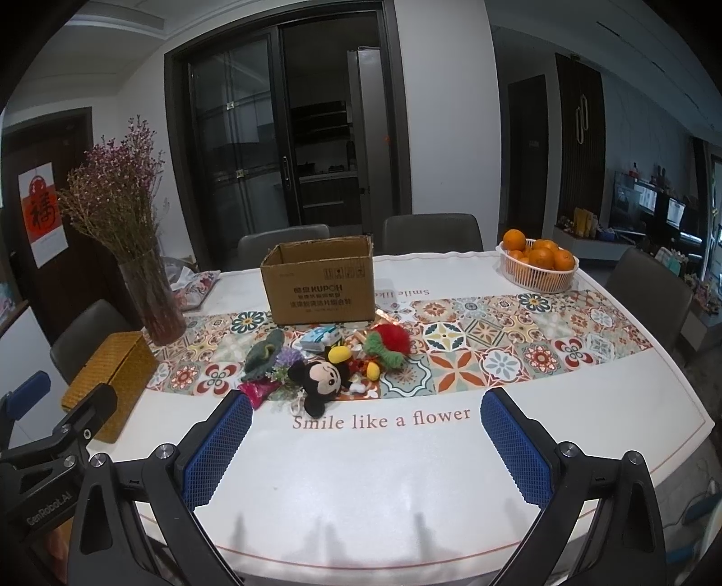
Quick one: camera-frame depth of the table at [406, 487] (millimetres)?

The camera is 303 millimetres from the table at [406, 487].

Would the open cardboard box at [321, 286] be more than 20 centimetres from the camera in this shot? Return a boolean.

True

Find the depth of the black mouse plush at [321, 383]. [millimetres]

Maybe 412 millimetres.

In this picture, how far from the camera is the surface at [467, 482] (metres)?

The camera is 0.295 metres from the surface at [467, 482].

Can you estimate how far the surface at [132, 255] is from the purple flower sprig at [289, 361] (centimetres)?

Around 46.2 centimetres.

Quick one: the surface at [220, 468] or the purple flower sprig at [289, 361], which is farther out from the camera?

The purple flower sprig at [289, 361] lies farther out.

